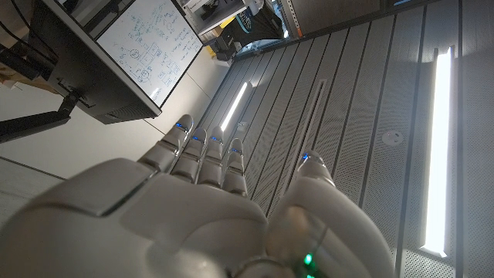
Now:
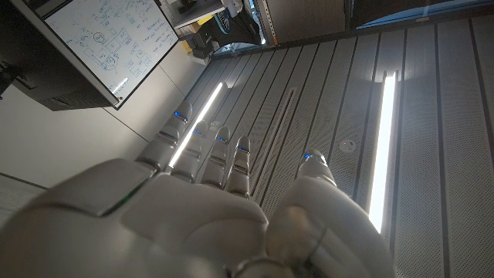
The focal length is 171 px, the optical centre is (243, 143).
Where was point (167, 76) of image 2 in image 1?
[194, 81]
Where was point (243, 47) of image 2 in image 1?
[265, 44]
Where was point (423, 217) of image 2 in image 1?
out of view
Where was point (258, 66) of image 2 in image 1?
[283, 60]
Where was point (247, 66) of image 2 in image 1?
[270, 62]
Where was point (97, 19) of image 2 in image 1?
[132, 37]
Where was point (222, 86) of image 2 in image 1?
[247, 86]
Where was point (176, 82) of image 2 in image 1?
[202, 86]
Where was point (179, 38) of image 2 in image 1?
[203, 44]
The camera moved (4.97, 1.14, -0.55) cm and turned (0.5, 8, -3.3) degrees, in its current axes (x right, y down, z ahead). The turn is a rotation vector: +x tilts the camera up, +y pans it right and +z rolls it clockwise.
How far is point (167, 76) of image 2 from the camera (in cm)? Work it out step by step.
In image 1: (194, 81)
Lens distortion: small, but non-square pixels can throw off triangulation
Estimated depth ≈ 242.2 cm
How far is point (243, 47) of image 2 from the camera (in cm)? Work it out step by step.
In image 1: (265, 44)
Lens distortion: small, but non-square pixels can throw off triangulation
Estimated depth ≈ 269.0 cm
